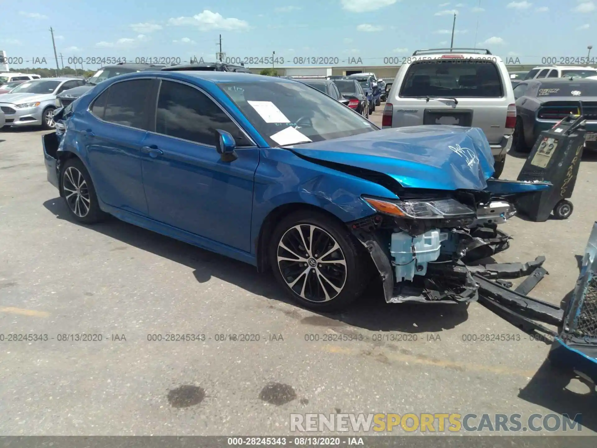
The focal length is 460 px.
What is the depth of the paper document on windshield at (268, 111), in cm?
389.8
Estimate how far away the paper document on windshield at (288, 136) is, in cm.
373.2
